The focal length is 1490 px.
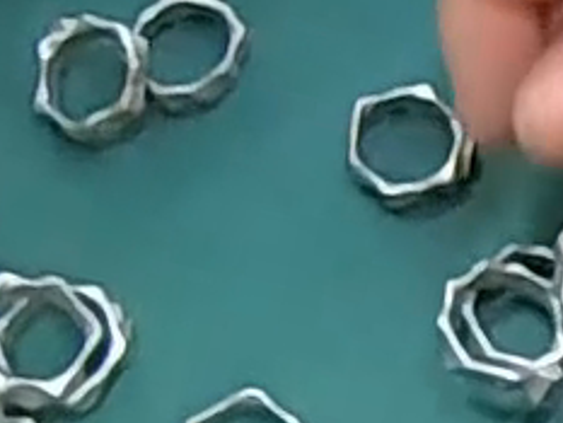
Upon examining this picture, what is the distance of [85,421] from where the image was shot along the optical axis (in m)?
0.24

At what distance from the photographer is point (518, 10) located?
21.6 cm

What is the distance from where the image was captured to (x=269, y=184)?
0.26 m

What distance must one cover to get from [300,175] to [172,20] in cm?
3.8

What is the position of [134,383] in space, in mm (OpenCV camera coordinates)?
(-24, 28, 247)

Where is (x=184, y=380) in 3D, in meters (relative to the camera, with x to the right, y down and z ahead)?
(-0.015, 0.027, 0.246)

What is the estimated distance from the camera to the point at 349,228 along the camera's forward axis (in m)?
0.26

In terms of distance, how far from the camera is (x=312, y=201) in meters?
0.26

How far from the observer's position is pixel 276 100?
266 mm

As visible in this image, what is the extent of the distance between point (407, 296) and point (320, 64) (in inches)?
1.86

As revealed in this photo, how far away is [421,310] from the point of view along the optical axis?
0.811 feet

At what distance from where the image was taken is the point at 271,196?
25.9cm

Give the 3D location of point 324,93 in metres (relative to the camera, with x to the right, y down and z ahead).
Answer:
(0.008, -0.021, 0.266)

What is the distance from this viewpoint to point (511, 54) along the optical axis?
217 mm

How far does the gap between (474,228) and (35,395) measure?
0.249 feet

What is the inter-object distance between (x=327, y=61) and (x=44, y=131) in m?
0.05
